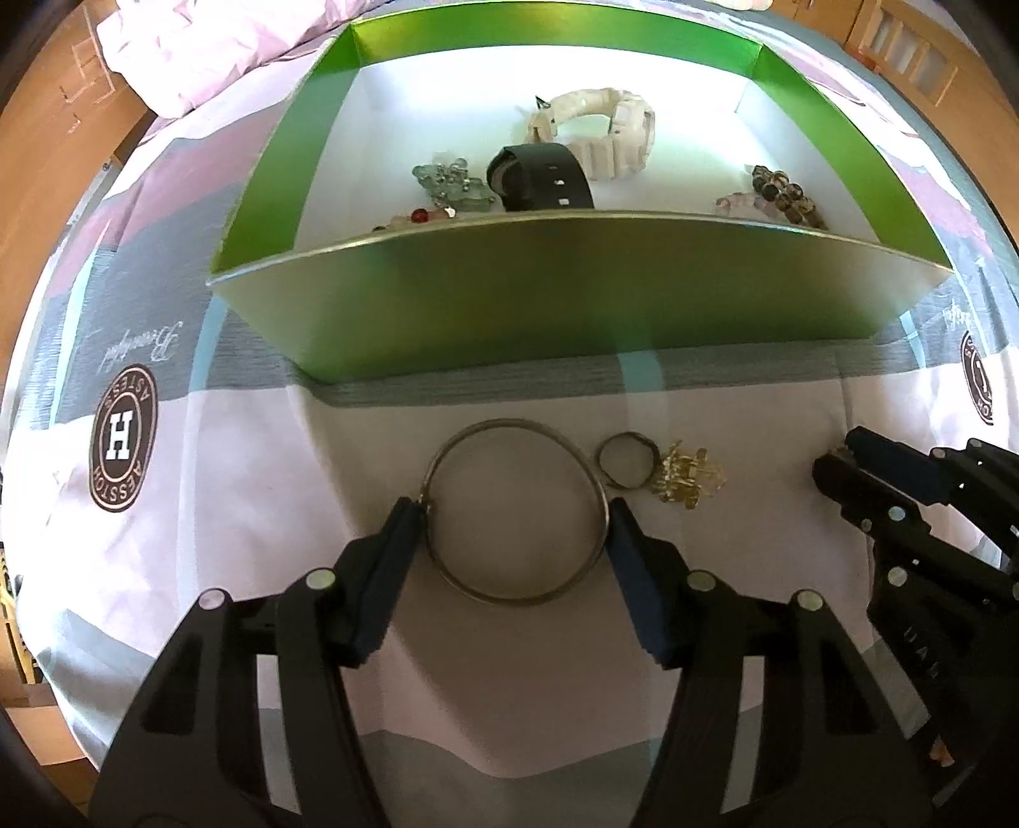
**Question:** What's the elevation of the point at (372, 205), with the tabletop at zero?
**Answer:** About 0 millimeters.

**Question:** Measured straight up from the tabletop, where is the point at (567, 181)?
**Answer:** About 49 millimeters.

